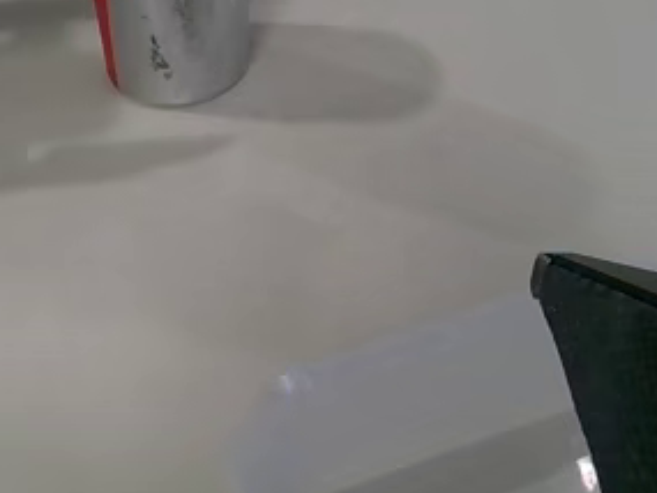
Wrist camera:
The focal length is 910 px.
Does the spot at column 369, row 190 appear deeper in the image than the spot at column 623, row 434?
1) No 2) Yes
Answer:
2) Yes
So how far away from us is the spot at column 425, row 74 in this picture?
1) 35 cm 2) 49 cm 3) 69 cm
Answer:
1) 35 cm
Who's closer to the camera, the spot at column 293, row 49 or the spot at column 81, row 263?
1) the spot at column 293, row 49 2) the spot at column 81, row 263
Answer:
2) the spot at column 81, row 263
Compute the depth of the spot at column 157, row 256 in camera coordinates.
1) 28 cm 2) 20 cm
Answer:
1) 28 cm
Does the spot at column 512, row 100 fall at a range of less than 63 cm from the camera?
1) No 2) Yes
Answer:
2) Yes
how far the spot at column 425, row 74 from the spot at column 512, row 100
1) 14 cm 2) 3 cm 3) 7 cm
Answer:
2) 3 cm
